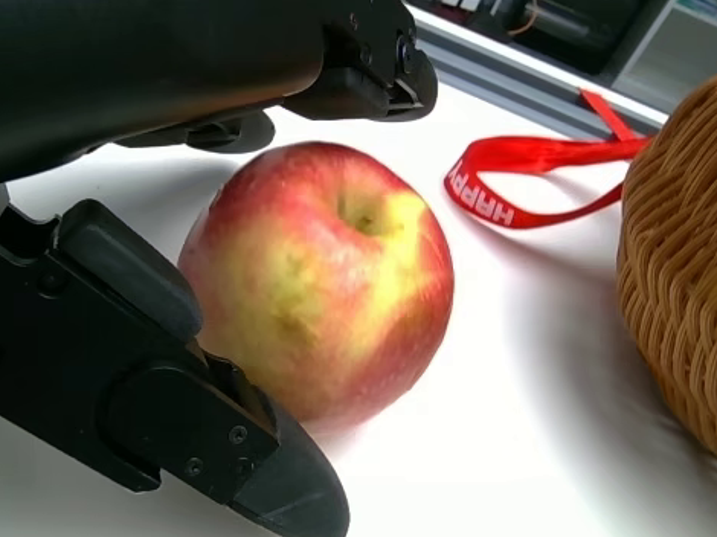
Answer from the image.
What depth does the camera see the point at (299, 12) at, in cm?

9.0 cm or so.

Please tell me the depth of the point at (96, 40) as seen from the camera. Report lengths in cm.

Its depth is about 6.0 cm.

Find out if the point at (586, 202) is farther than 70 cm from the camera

no

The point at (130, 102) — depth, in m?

It's about 0.065 m away.

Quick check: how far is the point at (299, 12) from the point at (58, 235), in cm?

Close to 4.8 cm.

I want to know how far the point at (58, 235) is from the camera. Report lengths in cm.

The point at (58, 235) sits about 8.0 cm away.

